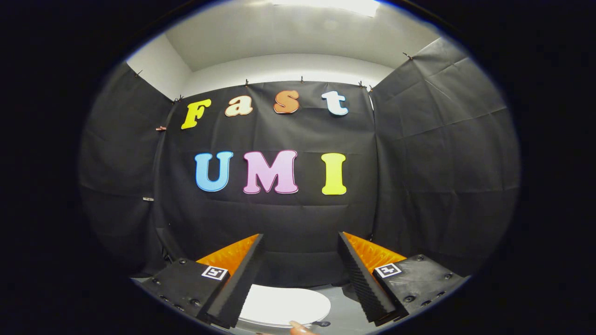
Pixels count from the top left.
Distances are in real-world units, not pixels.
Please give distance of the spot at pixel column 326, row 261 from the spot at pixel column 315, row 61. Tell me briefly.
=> It comes to 209.7 centimetres.
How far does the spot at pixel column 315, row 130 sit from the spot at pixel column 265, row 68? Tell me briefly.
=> Somewhere around 109.3 centimetres.
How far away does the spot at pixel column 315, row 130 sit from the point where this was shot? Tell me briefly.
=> 100.9 centimetres.
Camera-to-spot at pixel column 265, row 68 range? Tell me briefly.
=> Close to 122.6 centimetres.
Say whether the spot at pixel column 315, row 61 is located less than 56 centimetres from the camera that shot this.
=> No
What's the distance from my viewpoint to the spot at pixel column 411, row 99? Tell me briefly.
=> The depth is 66.0 centimetres.
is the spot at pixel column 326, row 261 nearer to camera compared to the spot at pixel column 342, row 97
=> Yes
